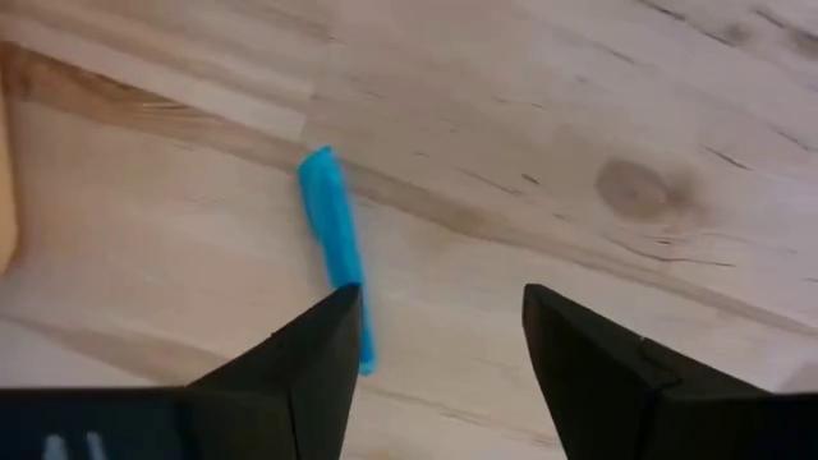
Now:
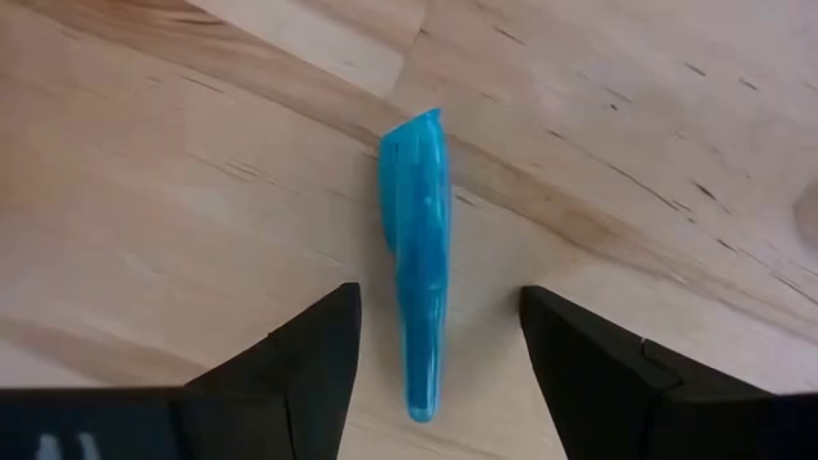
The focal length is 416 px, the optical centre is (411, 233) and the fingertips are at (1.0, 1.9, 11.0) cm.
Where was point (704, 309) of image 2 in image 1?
[562, 267]
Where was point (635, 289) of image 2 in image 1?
[506, 256]
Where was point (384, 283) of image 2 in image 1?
[318, 267]
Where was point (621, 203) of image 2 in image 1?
[477, 195]
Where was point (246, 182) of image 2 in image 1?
[212, 207]
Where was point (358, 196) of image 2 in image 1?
[292, 209]
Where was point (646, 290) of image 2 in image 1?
[514, 257]
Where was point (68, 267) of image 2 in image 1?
[97, 281]
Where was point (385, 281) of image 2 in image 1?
[319, 266]
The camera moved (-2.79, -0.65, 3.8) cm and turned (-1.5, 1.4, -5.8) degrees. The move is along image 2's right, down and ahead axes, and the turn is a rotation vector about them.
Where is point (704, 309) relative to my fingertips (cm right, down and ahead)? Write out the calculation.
Match in image 1: (562, 267)
Lens distortion: small
Corrected for the turn = (562, 267) rotated by (1.5, -1.4, 5.8) degrees = (547, 270)
Shift in x = 547 - 704 = -157 px
Pixels from centre = 547 - 411 = 136 px
Depth = (focal length * move right - pixels from centre * move ahead) / shift = (416 * (-2.79) - 136 * 3.8) / (-157) = (-1160.64 - 516.8) / (-157) = -1677.44 / (-157) = 10.7 cm
Right of the camera: about 7.7 cm
Down from the camera: about 2.0 cm
Offset = (right, down, depth) - fingertips = (7.7, 2.0, 10.7) - (1.0, 1.9, 11.0) = (6.7, 0.1, -0.3) cm
Is that point where the fingertips would close? no
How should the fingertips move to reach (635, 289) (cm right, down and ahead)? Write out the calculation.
Match in image 1: (506, 256)
Lens distortion: small
Corrected for the turn = (506, 256) rotated by (1.5, -1.4, 5.8) degrees = (493, 254)
Shift in x = 493 - 635 = -142 px
Pixels from centre = 493 - 411 = 82 px
Depth = (focal length * move right - pixels from centre * move ahead) / shift = (416 * (-2.79) - 82 * 3.8) / (-142) = (-1160.64 - 311.6) / (-142) = -1472.24 / (-142) = 10.4 cm
Right of the camera = (x - centre x) * depth / focal length = (635 - 411) * 10.4 / 416 = 5.6 cm
Down from the camera = (y - centre y) * depth / focal length = (289 - 233) * 10.4 / 416 = 1.4 cm
Offset = (right, down, depth) - fingertips = (5.6, 1.4, 10.4) - (1.0, 1.9, 11.0) = (4.6, -0.5, -0.6) cm
Is that point where the fingertips would close? maybe
